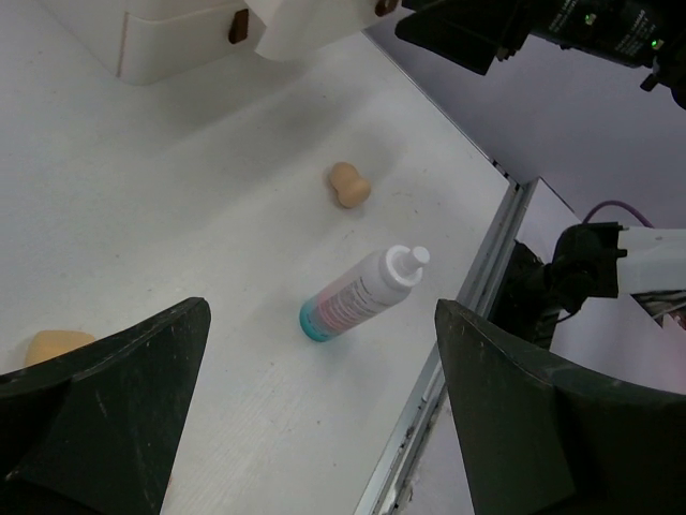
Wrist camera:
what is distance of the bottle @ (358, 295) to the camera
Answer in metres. 0.326 m
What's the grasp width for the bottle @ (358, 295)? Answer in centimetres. 4.1 cm
